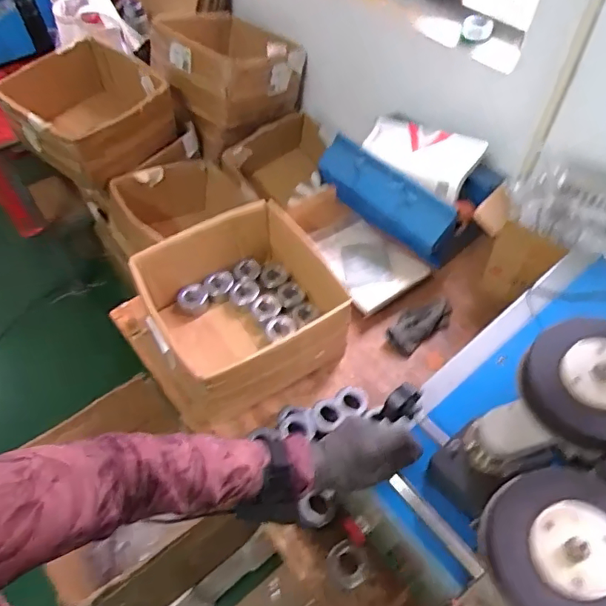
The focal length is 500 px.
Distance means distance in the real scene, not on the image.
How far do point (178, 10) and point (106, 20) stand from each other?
1.289 feet

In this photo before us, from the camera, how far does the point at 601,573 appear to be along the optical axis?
1.322 feet

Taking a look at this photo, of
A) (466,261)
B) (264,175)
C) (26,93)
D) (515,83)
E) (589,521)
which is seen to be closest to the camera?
(589,521)

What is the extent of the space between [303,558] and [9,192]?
172.4 centimetres

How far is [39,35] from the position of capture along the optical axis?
5.079 ft

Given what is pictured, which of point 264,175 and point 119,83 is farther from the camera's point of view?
point 264,175

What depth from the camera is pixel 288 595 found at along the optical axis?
1.239 metres

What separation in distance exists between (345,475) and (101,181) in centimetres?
107.8

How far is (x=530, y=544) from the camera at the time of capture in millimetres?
422

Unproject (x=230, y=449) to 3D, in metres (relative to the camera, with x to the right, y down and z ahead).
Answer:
(-0.076, 0.153, 0.520)

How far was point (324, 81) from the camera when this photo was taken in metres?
1.568

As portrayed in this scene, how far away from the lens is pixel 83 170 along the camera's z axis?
120.2 centimetres

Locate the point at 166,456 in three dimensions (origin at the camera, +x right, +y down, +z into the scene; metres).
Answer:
(-0.130, 0.146, 0.472)

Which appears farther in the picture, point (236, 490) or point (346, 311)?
point (346, 311)

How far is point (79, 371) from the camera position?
192.7 centimetres

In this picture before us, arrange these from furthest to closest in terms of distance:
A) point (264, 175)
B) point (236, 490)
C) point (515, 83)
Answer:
point (264, 175), point (515, 83), point (236, 490)

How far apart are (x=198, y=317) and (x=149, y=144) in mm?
569

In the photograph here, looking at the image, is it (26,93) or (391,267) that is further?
(26,93)

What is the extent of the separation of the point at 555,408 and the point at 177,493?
1.263 feet

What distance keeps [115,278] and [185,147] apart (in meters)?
0.715

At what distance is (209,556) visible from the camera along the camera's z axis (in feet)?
3.270

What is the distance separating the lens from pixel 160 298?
1.025 meters

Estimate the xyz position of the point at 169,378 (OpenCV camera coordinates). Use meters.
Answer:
(-0.264, 0.150, 0.979)
